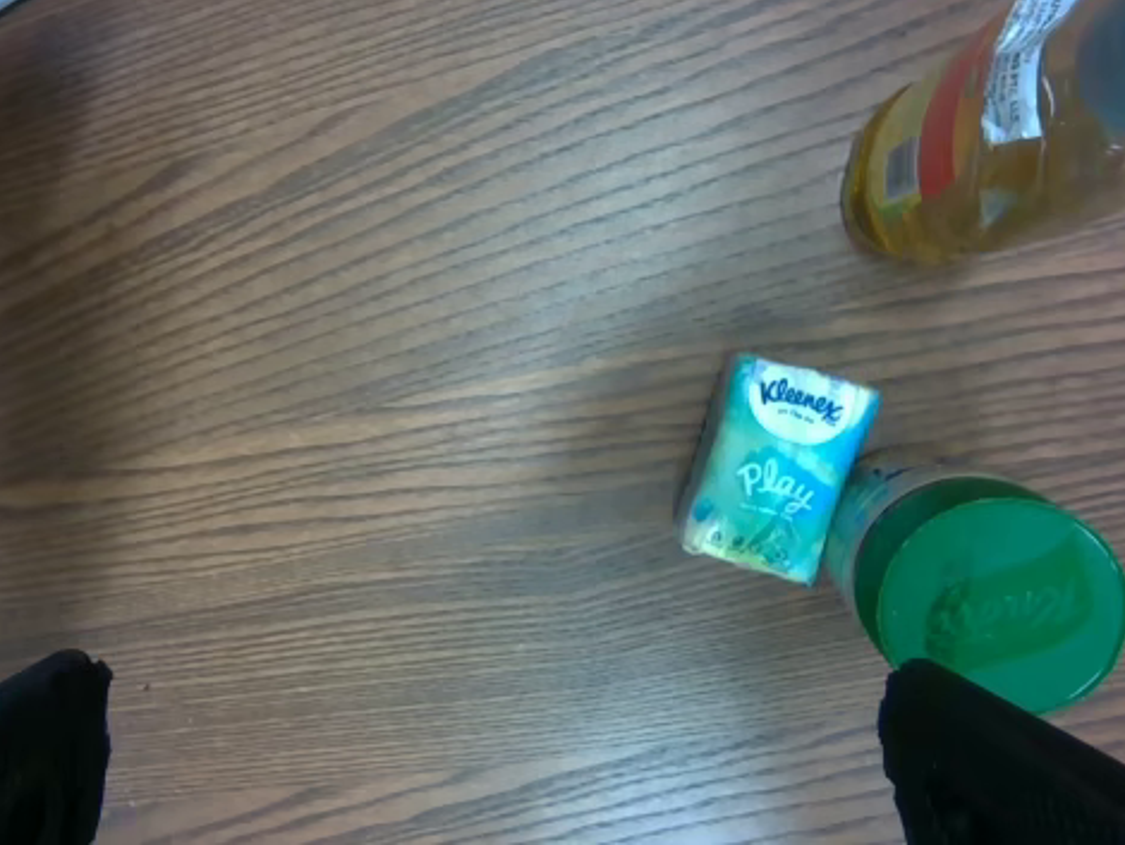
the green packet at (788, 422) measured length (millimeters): 72
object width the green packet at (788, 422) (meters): 0.050
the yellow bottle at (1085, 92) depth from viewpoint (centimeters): 14.5
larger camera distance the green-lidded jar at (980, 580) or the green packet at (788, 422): green packet
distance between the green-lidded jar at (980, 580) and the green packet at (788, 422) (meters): 0.078
